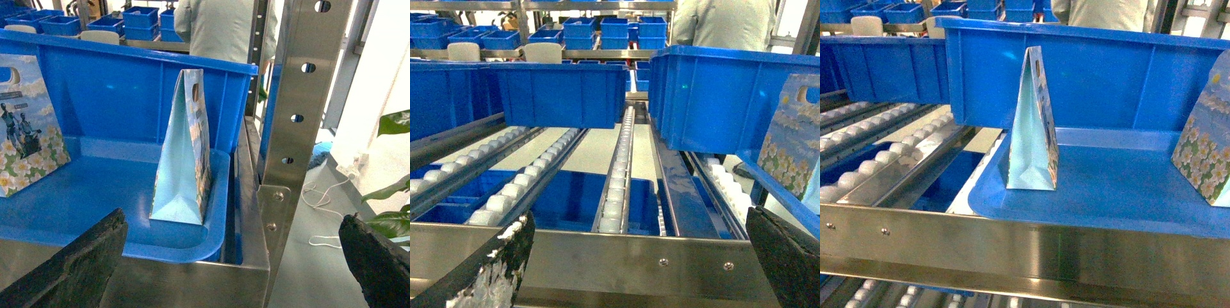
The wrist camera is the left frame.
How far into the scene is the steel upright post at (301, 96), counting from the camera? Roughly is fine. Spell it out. twenty-six centimetres
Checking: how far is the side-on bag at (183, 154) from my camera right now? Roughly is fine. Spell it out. twenty-six centimetres
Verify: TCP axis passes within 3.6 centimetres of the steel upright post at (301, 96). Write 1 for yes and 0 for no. 0
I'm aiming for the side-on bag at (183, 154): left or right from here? left
